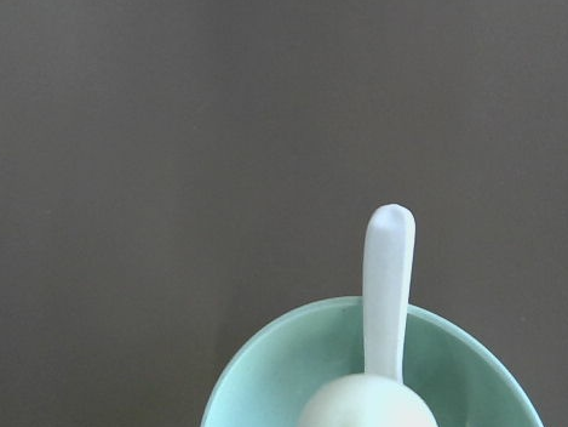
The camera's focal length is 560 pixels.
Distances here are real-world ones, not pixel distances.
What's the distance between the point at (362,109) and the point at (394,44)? 3.6 centimeters
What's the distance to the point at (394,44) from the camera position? 27.4 centimeters
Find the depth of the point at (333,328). 22.5 centimeters
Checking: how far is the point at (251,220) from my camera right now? 29.1 centimeters
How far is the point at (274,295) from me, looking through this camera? 28.2 centimeters
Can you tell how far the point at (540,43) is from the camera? 24.9 centimeters
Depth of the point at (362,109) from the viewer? 27.6 centimeters
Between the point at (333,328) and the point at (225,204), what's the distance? 10.2 centimeters
